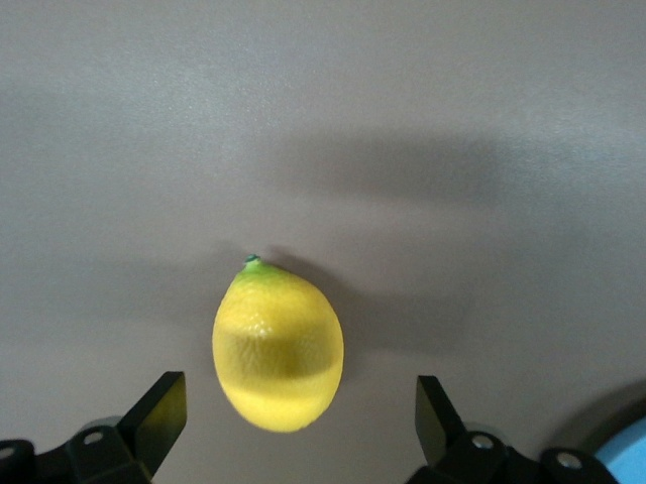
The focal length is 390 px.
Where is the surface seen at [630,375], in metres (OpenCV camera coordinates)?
(0.188, 0.080, 0.240)

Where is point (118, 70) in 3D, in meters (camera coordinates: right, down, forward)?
(-0.104, -0.088, 0.194)

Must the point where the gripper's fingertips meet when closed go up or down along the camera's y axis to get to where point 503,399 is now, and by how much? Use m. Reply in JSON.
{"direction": "down", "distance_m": 0.035}

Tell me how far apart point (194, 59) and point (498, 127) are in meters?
0.158

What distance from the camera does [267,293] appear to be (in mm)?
174

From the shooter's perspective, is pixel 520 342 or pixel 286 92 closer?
pixel 286 92

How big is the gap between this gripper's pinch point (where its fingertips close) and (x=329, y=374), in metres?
0.022

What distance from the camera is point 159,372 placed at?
0.240 meters

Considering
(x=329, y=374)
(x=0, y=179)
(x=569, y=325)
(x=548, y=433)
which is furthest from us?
(x=548, y=433)

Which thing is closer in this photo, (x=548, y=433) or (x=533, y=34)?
(x=533, y=34)

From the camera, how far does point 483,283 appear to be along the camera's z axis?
22.4 centimetres

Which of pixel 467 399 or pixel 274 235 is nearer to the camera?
pixel 274 235

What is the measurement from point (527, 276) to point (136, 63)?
9.38 inches

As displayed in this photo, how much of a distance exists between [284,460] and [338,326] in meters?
0.128

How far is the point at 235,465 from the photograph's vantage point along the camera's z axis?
259 mm

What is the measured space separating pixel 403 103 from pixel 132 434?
0.181 meters

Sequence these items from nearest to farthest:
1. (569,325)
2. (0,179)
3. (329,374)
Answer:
(329,374), (0,179), (569,325)

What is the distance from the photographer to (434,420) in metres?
0.125

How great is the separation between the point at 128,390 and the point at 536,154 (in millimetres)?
276

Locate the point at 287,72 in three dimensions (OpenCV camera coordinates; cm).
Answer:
(-1.9, -8.7, 19.4)

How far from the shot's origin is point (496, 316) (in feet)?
0.753

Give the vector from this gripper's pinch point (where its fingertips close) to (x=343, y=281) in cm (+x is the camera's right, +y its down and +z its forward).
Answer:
(2.0, -4.2, 6.0)

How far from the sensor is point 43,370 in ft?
0.786

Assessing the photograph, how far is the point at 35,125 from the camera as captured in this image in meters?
0.201

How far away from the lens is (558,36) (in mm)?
190

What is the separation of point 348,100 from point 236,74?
0.058 metres

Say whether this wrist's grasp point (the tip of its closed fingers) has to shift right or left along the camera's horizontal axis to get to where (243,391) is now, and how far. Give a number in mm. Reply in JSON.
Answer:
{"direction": "left", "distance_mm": 27}
